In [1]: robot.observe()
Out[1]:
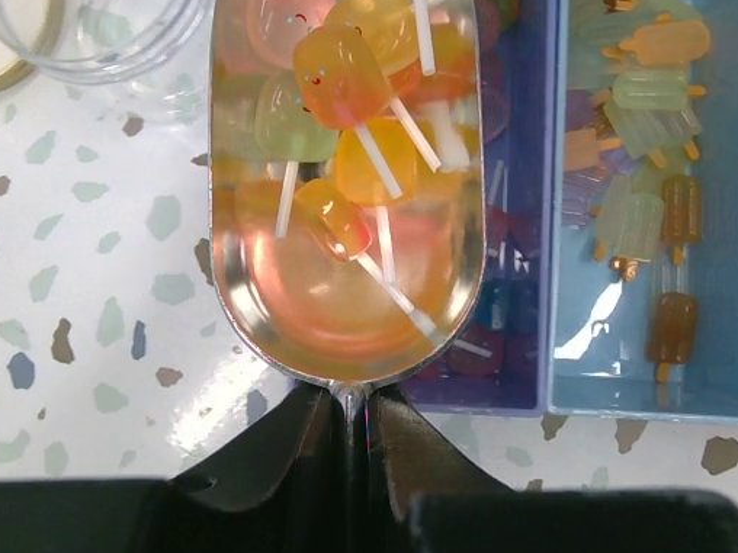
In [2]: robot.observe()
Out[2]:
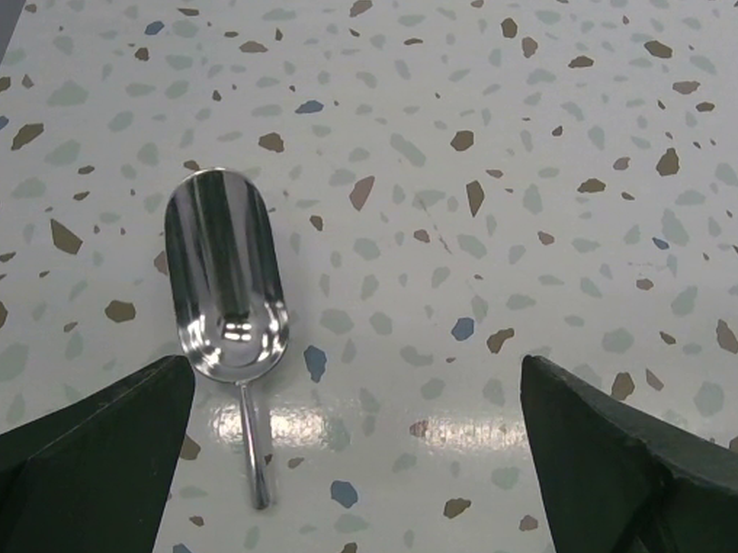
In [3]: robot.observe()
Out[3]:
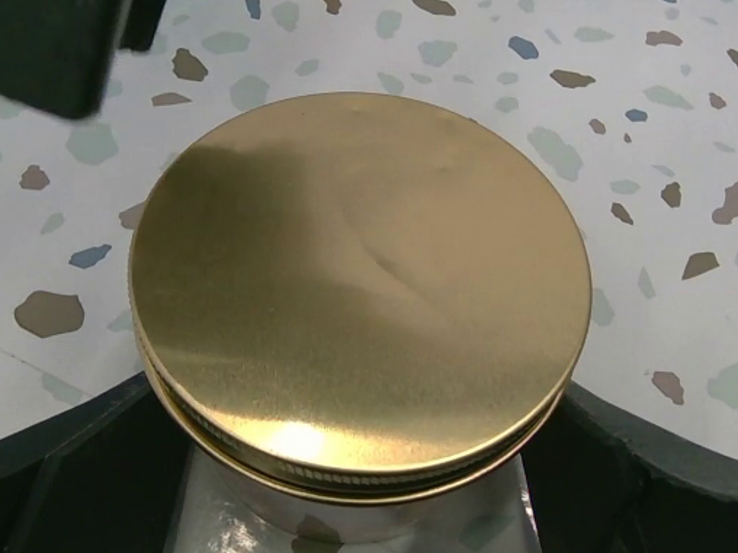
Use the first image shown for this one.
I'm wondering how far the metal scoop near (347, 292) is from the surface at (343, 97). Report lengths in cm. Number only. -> 4.2
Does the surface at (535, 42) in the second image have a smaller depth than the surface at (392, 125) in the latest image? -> No.
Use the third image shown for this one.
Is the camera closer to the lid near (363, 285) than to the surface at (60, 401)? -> Yes.
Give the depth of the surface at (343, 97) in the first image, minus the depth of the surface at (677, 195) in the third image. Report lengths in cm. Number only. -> -8.5
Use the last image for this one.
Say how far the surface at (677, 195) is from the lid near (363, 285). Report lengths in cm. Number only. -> 16.4
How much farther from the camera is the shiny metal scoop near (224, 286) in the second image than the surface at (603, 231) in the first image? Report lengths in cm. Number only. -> 7.3
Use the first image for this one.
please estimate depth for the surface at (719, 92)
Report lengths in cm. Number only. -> 20.6
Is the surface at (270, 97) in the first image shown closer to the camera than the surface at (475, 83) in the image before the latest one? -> Yes.
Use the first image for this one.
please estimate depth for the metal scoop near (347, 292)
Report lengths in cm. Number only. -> 12.1
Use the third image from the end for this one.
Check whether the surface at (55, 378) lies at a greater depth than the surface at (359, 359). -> Yes.
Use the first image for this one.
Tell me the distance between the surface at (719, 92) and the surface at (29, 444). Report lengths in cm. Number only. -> 31.4
